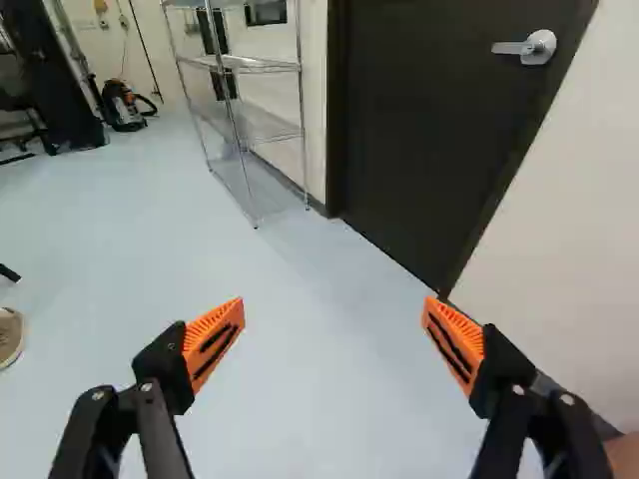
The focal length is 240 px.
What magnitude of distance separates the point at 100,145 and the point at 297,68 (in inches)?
123.18

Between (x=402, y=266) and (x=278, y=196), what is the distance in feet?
3.587

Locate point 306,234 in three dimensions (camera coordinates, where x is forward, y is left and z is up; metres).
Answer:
(1.499, 0.136, 0.103)

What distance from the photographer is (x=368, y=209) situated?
1363 millimetres

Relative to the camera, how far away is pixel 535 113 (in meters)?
0.583

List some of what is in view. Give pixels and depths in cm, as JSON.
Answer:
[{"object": "floor", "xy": [301, 400], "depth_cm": 79.8}]

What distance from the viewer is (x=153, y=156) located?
255.6 cm

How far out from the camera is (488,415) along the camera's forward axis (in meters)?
0.109

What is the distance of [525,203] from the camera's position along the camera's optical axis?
666 mm

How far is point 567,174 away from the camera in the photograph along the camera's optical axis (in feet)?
1.861

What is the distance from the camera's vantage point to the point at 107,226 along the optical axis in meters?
1.578

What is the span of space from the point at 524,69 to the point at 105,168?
325.4cm

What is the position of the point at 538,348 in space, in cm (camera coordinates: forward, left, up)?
(77.9, -70.3, -32.8)

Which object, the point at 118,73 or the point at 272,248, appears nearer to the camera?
the point at 272,248

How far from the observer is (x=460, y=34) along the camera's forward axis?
2.319 feet

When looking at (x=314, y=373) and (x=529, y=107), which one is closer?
(x=529, y=107)

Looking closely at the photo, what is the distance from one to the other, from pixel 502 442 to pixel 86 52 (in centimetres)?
511.0

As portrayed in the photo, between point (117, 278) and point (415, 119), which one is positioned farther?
point (117, 278)
